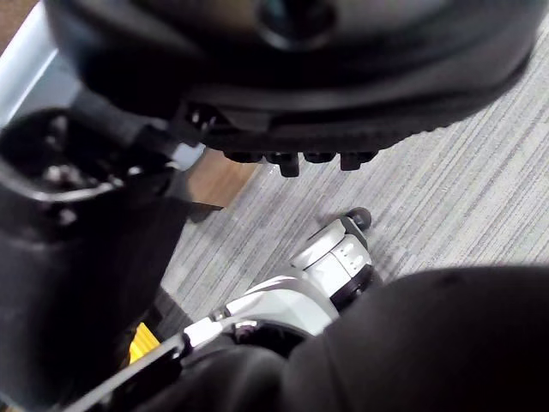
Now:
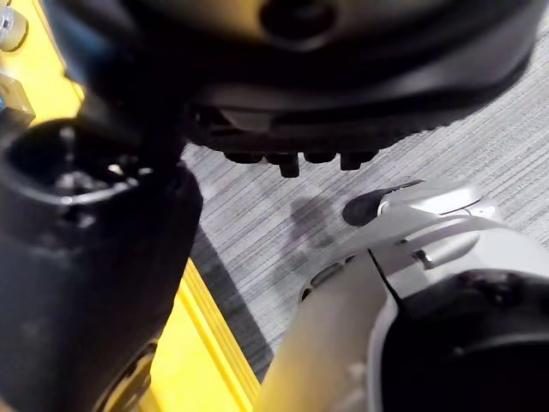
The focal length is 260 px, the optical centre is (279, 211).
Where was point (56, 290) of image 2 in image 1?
on the gripper
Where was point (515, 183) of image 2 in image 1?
[439, 187]
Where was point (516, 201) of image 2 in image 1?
[446, 202]
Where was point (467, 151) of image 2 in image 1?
[386, 172]
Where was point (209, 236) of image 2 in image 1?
[191, 315]
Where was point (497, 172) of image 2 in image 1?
[419, 182]
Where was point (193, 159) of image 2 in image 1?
hidden
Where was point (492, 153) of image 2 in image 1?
[409, 167]
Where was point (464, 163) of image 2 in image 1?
[388, 183]
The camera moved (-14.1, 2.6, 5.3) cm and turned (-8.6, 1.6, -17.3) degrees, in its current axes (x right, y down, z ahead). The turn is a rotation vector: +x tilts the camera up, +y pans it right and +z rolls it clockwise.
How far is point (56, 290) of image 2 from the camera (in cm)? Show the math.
In image 1: it moves with the camera, so can't triangulate
Depth ≈ 4.0 cm
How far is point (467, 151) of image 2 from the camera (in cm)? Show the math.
In image 1: (386, 172)
Lens distortion: small
Corrected for the turn = (386, 172) rotated by (8.6, -1.6, 17.3) degrees = (393, 166)
Shift in x = 393 - 467 = -74 px
Pixels from centre = 393 - 279 = 114 px
Depth = (focal length * move right - pixels from centre * move ahead) / shift = (260 * (-14.1) - 114 * 5.3) / (-74) = (-3666 - 604.2) / (-74) = -4270.2 / (-74) = 57.7 cm
